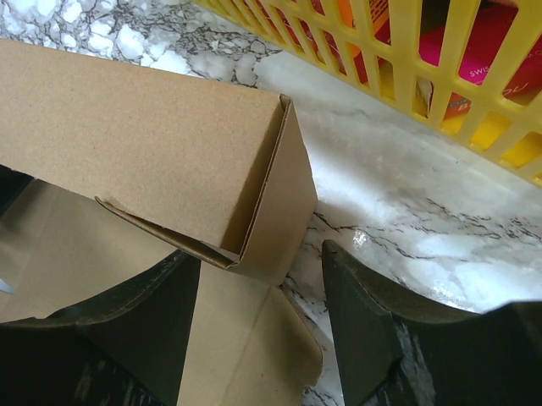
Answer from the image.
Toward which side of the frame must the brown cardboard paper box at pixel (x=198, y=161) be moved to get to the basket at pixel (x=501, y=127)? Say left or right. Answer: right
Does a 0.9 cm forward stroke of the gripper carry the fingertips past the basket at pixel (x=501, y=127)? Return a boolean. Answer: False
